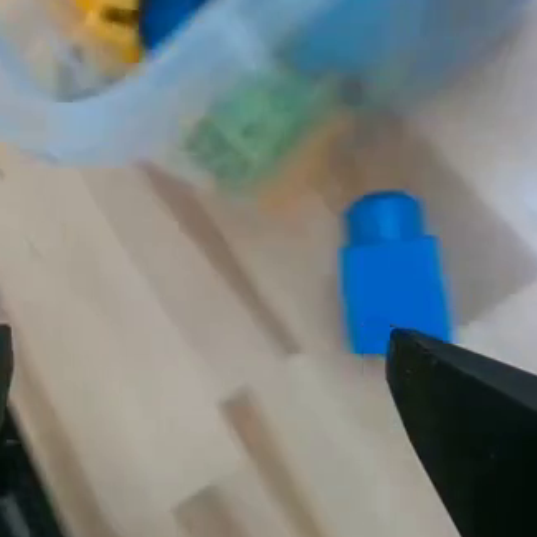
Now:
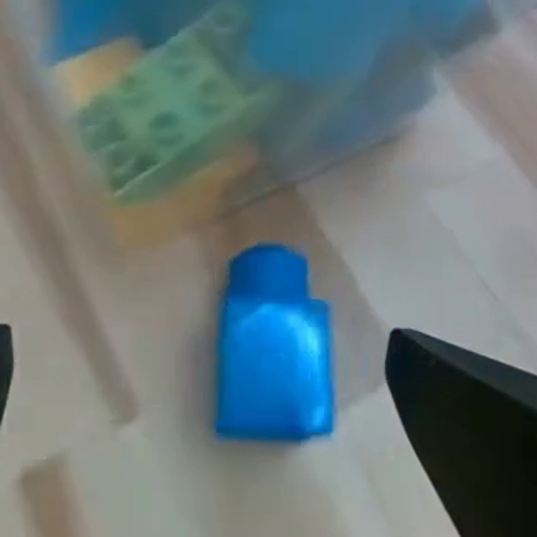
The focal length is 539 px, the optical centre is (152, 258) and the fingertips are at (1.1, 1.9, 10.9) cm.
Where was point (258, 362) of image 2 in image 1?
[380, 298]
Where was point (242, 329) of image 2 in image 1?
[362, 274]
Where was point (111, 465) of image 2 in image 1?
[285, 387]
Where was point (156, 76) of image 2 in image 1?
[237, 94]
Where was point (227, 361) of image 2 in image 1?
[352, 301]
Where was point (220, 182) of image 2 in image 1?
[324, 143]
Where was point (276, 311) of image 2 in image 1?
[392, 251]
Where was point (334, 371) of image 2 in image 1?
[451, 294]
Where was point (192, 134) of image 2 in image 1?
[278, 130]
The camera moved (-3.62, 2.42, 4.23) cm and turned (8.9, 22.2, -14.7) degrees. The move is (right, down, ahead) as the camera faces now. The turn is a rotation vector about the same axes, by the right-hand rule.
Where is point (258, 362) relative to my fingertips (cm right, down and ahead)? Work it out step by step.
In image 1: (380, 298)
Lens distortion: small
With the camera's turn undone = (380, 298) rotated by (-8.9, -22.2, 14.7) degrees = (137, 406)
Disparity in x = 137 - 258 = -121 px
Pixels from centre = 137 - 152 = -15 px
Depth = (focal length * move right - pixels from centre * move ahead) / disparity = (539 * (-3.62) - (-15) * 4.23) / (-121) = (-1951.18 - (-63.45)) / (-121) = -1887.73 / (-121) = 15.6 cm
Right of the camera = (x - centre x) * depth / focal length = (258 - 152) * 15.6 / 539 = 3.1 cm
Down from the camera = (y - centre y) * depth / focal length = (362 - 258) * 15.6 / 539 = 3.0 cm
Offset = (right, down, depth) - fingertips = (3.1, 3.0, 15.6) - (1.1, 1.9, 10.9) = (2.0, 1.1, 4.7) cm
Would the fingertips close on that exact spot? no
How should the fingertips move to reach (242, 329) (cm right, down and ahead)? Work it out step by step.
In image 1: (362, 274)
Lens distortion: small
With the camera's turn undone = (362, 274) rotated by (-8.9, -22.2, 14.7) degrees = (126, 380)
Disparity in x = 126 - 242 = -116 px
Pixels from centre = 126 - 152 = -26 px
Depth = (focal length * move right - pixels from centre * move ahead) / disparity = (539 * (-3.62) - (-26) * 4.23) / (-116) = (-1951.18 - (-109.98)) / (-116) = -1841.2 / (-116) = 15.9 cm
Right of the camera = (x - centre x) * depth / focal length = (242 - 152) * 15.9 / 539 = 2.7 cm
Down from the camera = (y - centre y) * depth / focal length = (329 - 258) * 15.9 / 539 = 2.1 cm
Offset = (right, down, depth) - fingertips = (2.7, 2.1, 15.9) - (1.1, 1.9, 10.9) = (1.6, 0.2, 5.0) cm
Would the fingertips close on that exact spot? no
